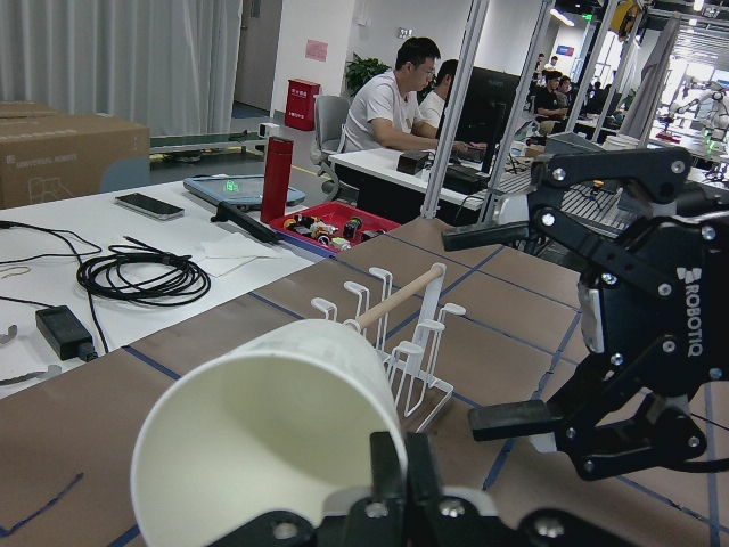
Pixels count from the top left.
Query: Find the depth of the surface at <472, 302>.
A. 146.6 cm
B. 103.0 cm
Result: B
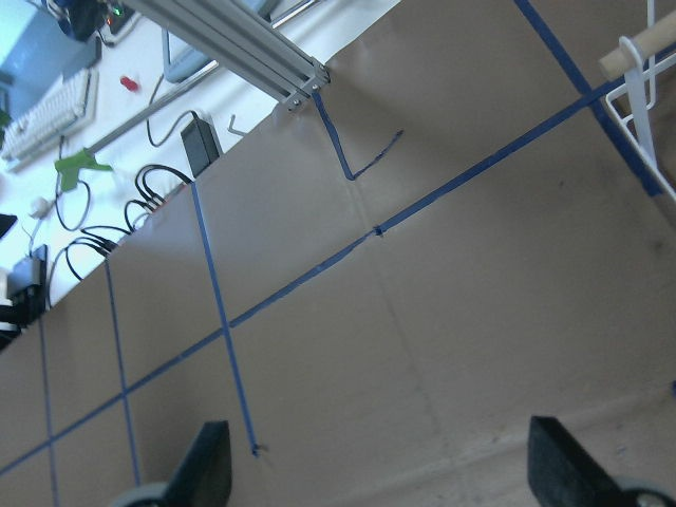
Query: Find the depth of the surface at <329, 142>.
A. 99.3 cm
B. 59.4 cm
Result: B
